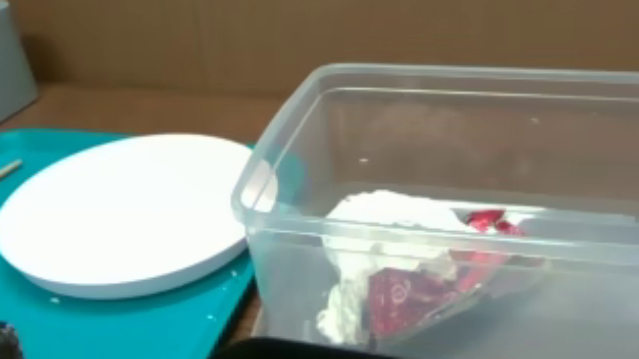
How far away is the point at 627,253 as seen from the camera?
252mm

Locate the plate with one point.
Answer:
(127, 213)

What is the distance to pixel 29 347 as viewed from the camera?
375mm

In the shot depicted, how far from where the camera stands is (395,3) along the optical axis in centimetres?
59.0

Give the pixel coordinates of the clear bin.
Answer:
[613, 223]

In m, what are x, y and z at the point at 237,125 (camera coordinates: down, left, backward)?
(-0.051, 0.075, -0.618)

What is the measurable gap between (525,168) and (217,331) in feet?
0.733

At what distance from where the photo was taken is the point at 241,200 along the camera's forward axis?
303 mm

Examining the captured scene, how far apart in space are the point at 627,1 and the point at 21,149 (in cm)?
53.2

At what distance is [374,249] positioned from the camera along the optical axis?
281 mm

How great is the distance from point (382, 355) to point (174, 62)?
476 mm

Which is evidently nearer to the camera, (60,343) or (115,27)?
(60,343)

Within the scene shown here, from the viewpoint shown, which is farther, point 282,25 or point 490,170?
point 282,25

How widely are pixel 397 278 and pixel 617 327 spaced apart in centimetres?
9.1

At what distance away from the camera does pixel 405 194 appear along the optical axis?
465mm

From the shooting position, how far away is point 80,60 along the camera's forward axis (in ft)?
2.362

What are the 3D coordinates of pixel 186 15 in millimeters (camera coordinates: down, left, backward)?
(-165, 132, -654)

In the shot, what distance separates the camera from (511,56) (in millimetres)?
588

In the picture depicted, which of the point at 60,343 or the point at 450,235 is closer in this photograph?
the point at 450,235
